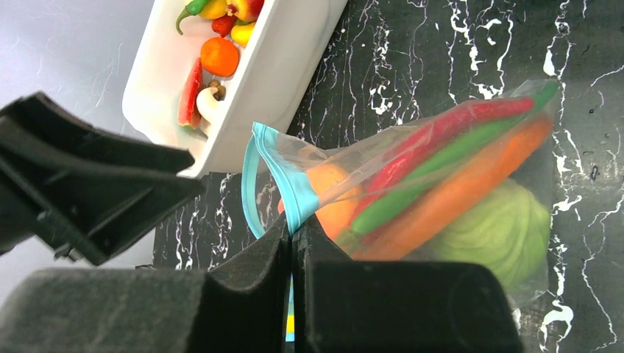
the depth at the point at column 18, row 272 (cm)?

60.8 cm.

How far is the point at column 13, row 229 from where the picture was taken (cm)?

19.8 cm.

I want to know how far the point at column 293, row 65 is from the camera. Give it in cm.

44.7 cm.

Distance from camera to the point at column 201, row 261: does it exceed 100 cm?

Nope.

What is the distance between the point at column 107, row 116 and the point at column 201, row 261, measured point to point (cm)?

39.8 cm.

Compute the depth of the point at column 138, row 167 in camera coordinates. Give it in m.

0.269 m.

